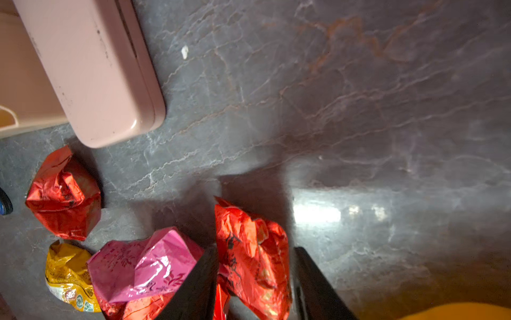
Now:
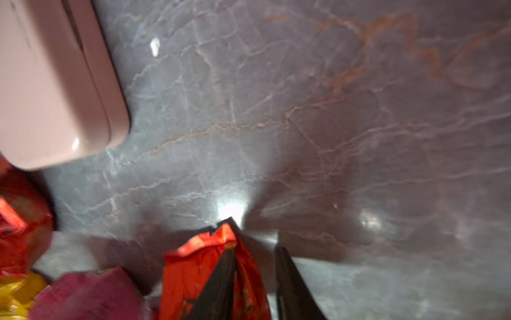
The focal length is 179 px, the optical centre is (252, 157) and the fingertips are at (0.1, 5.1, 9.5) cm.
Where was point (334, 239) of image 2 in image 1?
[321, 185]
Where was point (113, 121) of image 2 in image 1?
[156, 108]
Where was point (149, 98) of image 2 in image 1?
[180, 90]
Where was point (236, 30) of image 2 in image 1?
[242, 36]
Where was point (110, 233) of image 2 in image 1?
[148, 203]
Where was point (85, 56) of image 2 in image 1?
[138, 62]
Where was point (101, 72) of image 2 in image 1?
[148, 73]
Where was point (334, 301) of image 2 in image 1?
[326, 237]
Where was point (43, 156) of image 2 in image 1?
[110, 134]
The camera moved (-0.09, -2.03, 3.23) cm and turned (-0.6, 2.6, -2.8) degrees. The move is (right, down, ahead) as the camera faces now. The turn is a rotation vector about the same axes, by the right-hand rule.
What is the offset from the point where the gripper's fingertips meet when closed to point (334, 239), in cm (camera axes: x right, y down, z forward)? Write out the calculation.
Same point in image 1: (321, 185)
Lens distortion: small
Without the rotation = (321, 185) rotated by (0.6, -2.6, 2.8) degrees = (310, 186)
Parallax in y = 186 − 239 = -53 px
Pixels from centre = 186 − 157 = 29 px
Depth = (focal length × move down − pixels from centre × move ahead) ÷ parallax = (179 × (-2.03) − 29 × 3.23) ÷ (-53) = (-363.37 − 93.67) ÷ (-53) = -457.04 ÷ (-53) = 8.6 cm
Right of the camera ≈ 3.9 cm
Down from the camera ≈ 3.7 cm
Offset = (right, down, depth) − fingertips = (3.9, 3.7, 8.6) − (0.1, 5.1, 9.5) = (3.8, -1.4, -0.9) cm
Between the fingers? maybe
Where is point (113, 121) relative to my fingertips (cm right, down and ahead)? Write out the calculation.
Same point in image 1: (156, 108)
Lens distortion: small
Without the rotation = (156, 108) rotated by (0.6, -2.6, 2.8) degrees = (148, 100)
Parallax in x = 148 − 113 = 35 px
Pixels from centre = 148 − 252 = -104 px
Depth = (focal length × move right − pixels from centre × move ahead) ÷ parallax = (179 × (-0.09) − (-104) × 3.23) ÷ 35 = (-16.11 − (-335.92)) ÷ 35 = 319.81 ÷ 35 = 9.1 cm
Right of the camera = (x − centre x) × depth ÷ focal length = (113 − 252) × 9.1 ÷ 179 = -7.1 cm
Down from the camera = (y − centre y) × depth ÷ focal length = (121 − 157) × 9.1 ÷ 179 = -1.8 cm
Offset = (right, down, depth) − fingertips = (-7.1, -1.8, 9.1) − (0.1, 5.1, 9.5) = (-7.2, -6.9, -0.4) cm
Between the fingers? no
